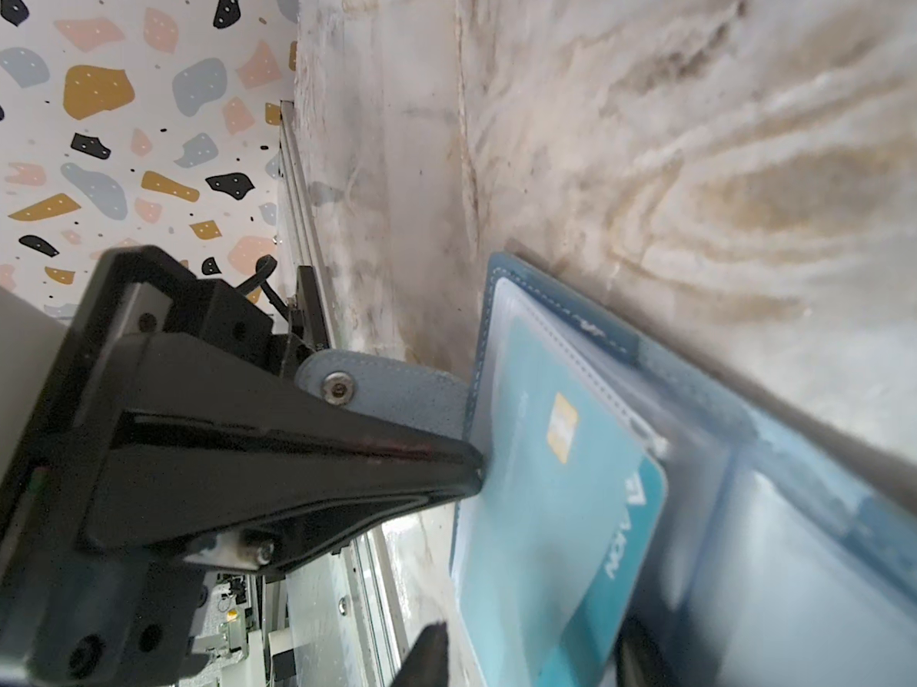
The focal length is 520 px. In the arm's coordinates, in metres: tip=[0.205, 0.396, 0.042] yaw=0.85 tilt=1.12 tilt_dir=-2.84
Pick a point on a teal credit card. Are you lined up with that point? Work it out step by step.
Teal credit card: at (546, 537)
Going straight down, the gripper lands at: (561, 637)
Offset right in the picture ≈ -0.006 m
Offset up in the picture ≈ 0.016 m
Picture right, in the arm's axes = (cos(yaw), sin(yaw)) = (cos(0.85), sin(0.85)) = (0.660, 0.751)
Picture up, in the arm's axes = (-sin(yaw), cos(yaw)) = (-0.751, 0.660)
Move = offset right · picture right + offset up · picture up = -0.006 · (0.660, 0.751) + 0.016 · (-0.751, 0.660) = (-0.016, 0.006) m
Target = tip + move = (0.205, 0.396) + (-0.016, 0.006) = (0.189, 0.402) m
Distance to move = √((-0.016)² + 0.006²) = 0.017 m
Lined up (within 0.02 m)? 0.017 < 0.02, so yes
